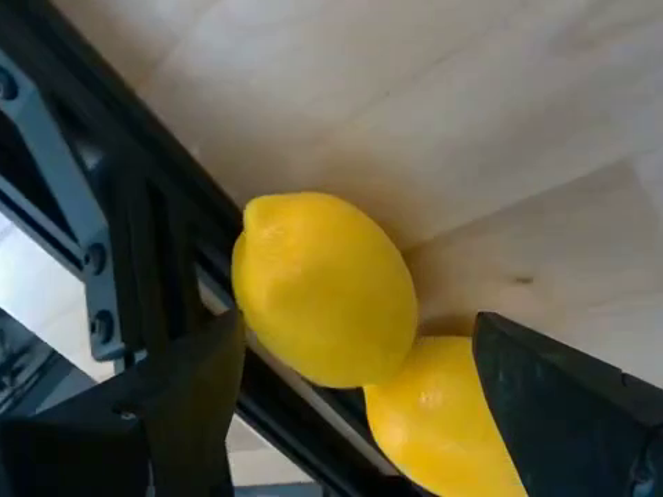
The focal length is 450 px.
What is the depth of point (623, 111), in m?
0.106
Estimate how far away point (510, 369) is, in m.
0.085
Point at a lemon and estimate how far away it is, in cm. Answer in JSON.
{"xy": [323, 290], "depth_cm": 12.1}
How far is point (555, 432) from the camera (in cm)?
7.1
